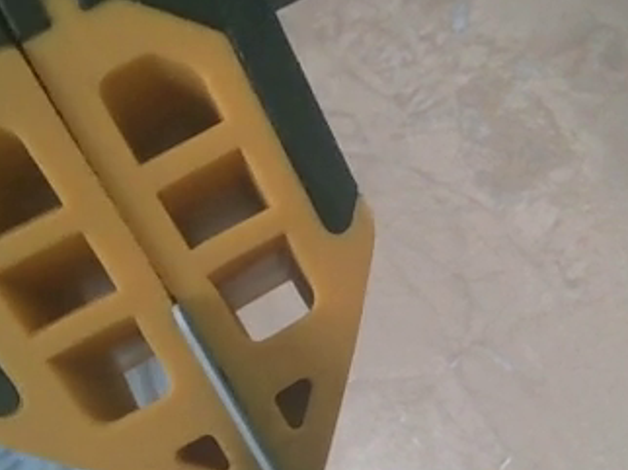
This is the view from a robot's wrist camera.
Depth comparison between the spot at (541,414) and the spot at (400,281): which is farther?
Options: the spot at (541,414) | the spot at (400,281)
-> the spot at (400,281)
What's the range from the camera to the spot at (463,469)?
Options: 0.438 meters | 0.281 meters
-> 0.281 meters
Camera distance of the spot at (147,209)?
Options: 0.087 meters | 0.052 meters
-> 0.087 meters
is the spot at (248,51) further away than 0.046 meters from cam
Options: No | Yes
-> Yes
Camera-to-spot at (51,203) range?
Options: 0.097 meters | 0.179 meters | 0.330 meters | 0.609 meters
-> 0.097 meters
